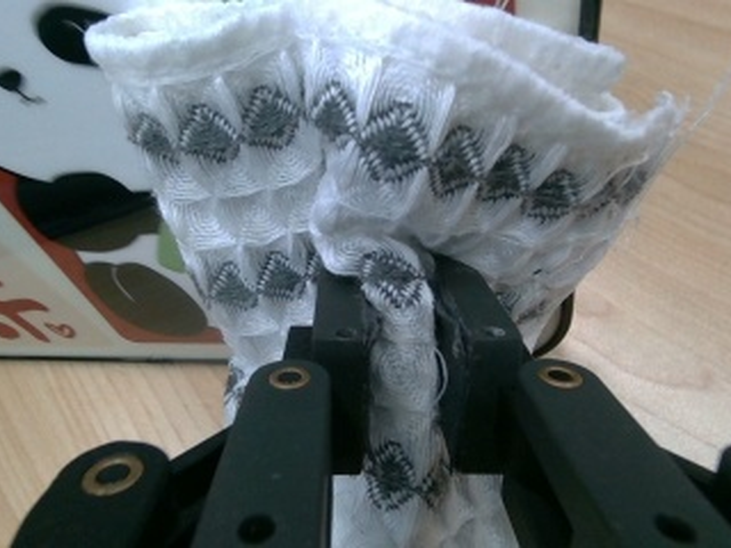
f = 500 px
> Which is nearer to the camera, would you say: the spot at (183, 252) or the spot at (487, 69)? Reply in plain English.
The spot at (487, 69) is the nearer one.
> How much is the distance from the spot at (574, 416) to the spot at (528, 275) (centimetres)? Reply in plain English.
3.9 cm
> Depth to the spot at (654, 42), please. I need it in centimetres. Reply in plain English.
About 19.2 cm.
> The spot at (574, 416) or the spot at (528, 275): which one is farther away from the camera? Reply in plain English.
That's the spot at (528, 275).
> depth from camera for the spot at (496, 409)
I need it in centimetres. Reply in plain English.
About 7.6 cm.
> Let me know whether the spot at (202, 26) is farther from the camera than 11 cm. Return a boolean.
False
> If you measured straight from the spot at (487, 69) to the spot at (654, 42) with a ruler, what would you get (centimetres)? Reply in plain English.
Straight line: 16.3 cm.
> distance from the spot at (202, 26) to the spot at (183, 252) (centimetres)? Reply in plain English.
Close to 4.2 cm.
